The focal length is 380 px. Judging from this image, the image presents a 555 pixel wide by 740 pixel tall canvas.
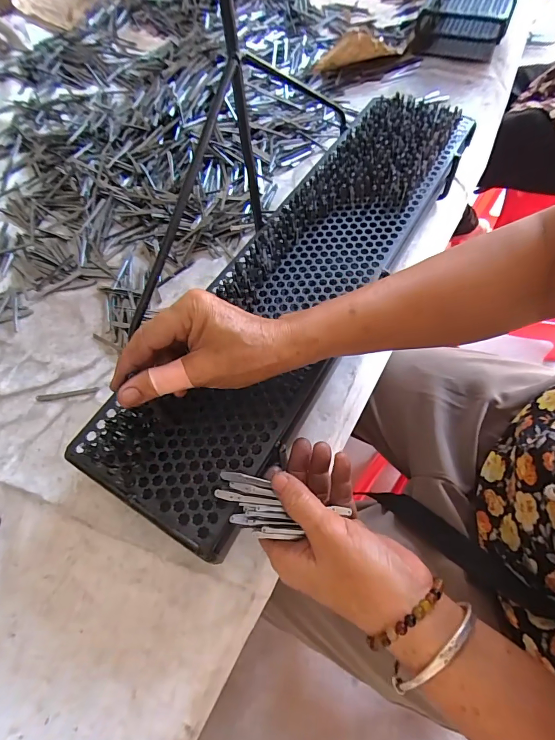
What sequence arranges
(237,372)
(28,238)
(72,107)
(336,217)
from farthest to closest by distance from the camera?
(72,107) → (28,238) → (336,217) → (237,372)

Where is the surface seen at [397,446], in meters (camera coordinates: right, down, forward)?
(0.139, 0.089, 0.438)

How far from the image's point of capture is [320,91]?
26.76 inches

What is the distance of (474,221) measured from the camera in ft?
3.317

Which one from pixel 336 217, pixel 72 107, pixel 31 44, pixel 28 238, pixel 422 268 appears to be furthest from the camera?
pixel 31 44

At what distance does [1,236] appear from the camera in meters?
0.542

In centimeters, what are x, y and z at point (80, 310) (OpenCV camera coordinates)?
(-24.1, -7.3, 46.7)

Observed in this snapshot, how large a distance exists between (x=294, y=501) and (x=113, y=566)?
0.183 metres

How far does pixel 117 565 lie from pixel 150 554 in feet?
0.096

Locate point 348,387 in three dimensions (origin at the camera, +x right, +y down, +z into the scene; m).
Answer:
(0.073, 0.018, 0.390)

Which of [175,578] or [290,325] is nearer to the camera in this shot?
[290,325]

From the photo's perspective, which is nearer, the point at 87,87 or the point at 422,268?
the point at 422,268

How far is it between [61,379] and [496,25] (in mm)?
923

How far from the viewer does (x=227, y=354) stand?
0.845 ft

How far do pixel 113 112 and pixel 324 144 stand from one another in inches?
14.63

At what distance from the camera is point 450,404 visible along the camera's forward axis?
0.418 metres

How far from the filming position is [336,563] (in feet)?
0.726

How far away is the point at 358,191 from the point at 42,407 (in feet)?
1.375

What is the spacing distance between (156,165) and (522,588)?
66.8cm

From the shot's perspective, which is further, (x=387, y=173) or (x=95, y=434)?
(x=387, y=173)

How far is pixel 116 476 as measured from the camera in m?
0.292

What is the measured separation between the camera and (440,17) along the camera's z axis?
2.271ft

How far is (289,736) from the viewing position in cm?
71.2
